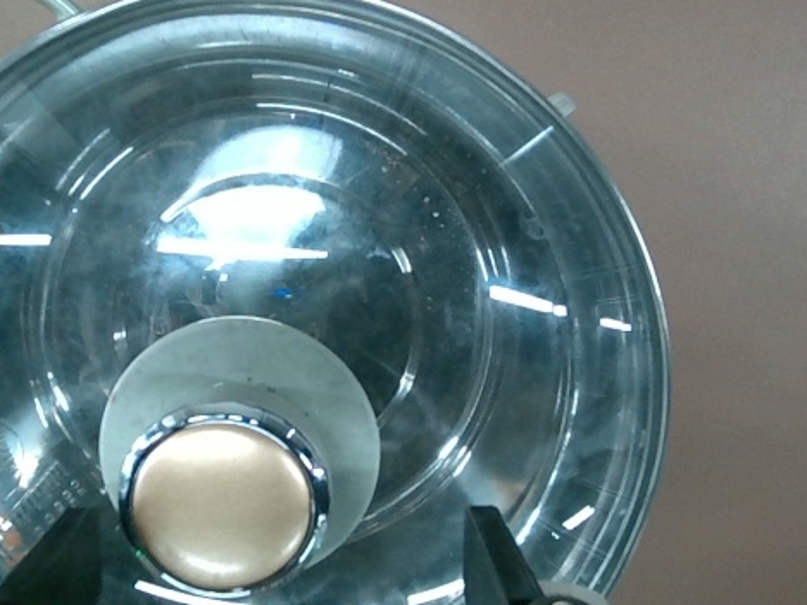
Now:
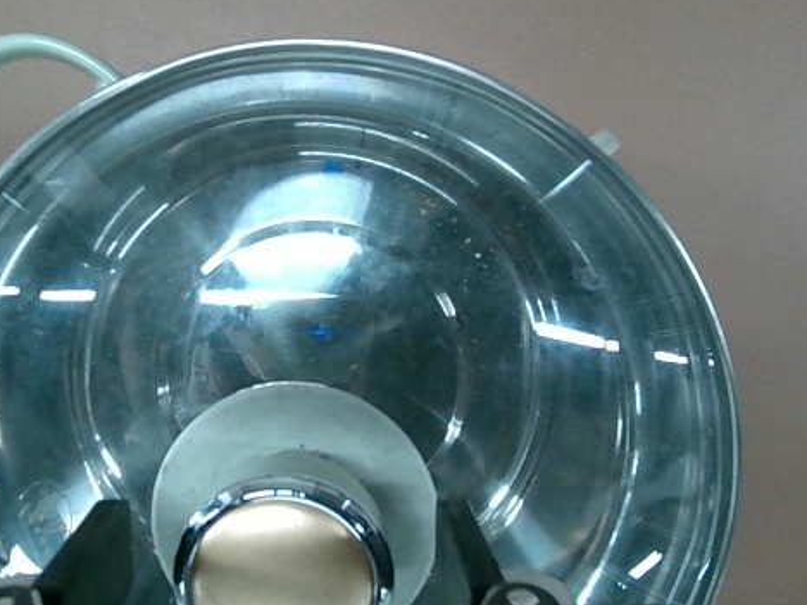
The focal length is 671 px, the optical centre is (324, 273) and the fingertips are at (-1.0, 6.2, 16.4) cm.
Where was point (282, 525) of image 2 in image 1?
[226, 449]
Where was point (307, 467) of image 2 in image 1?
[253, 397]
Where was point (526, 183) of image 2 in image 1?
[487, 144]
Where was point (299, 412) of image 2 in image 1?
[247, 345]
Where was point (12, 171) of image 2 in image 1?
out of view
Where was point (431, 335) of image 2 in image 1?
[387, 289]
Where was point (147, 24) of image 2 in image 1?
out of view
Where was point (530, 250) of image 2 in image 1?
[486, 212]
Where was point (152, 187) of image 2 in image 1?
[113, 129]
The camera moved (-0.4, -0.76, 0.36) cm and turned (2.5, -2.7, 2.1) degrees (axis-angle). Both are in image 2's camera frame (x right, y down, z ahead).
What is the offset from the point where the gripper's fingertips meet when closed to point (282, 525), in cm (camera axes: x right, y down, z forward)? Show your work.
Same point in image 1: (226, 449)
Lens distortion: small
Without the rotation = (226, 449) rotated by (-2.5, 2.7, -2.1) degrees = (264, 483)
Shift in y = 483 - 525 = -42 px
Pixels from centre = 483 - 273 = 210 px
Depth = (focal length × move down - pixels from centre × move ahead) / shift = (671 × (-0.76) - 210 × 0.36) / (-42) = (-509.96 - 75.6) / (-42) = -585.56 / (-42) = 13.9 cm
Right of the camera = (x - centre x) × depth / focal length = (282 - 324) × 13.9 / 671 = -0.9 cm
Down from the camera = (y - centre y) × depth / focal length = (525 - 273) × 13.9 / 671 = 5.2 cm
Offset = (right, down, depth) - fingertips = (-0.9, 5.2, 13.9) - (-1.0, 6.2, 16.4) = (0.1, -1.0, -2.5) cm
Would the fingertips close on that exact spot? maybe
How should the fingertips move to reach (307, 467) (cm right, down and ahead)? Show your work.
Same point in image 1: (253, 397)
Lens distortion: small
Without the rotation = (253, 397) rotated by (-2.5, 2.7, -2.1) degrees = (289, 429)
Shift in y = 429 - 467 = -38 px
Pixels from centre = 429 - 273 = 156 px
Depth = (focal length × move down - pixels from centre × move ahead) / shift = (671 × (-0.76) - 156 × 0.36) / (-38) = (-509.96 - 56.16) / (-38) = -566.12 / (-38) = 14.9 cm
Right of the camera = (x - centre x) × depth / focal length = (307 - 324) × 14.9 / 671 = -0.4 cm
Down from the camera = (y - centre y) × depth / focal length = (467 - 273) × 14.9 / 671 = 4.3 cm
Offset = (right, down, depth) - fingertips = (-0.4, 4.3, 14.9) - (-1.0, 6.2, 16.4) = (0.6, -1.9, -1.5) cm
Would the fingertips close on that exact spot? no
